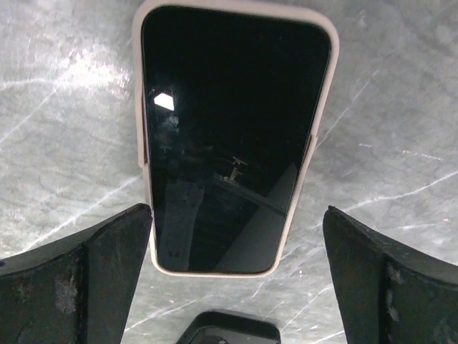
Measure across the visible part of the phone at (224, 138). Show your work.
Real span ≈ 7.8 cm
Edges: (138, 138), (315, 138)
Apparent span = 315 - 138 = 177 px
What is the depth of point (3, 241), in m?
0.178
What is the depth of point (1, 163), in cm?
14.6
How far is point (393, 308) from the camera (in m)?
0.076
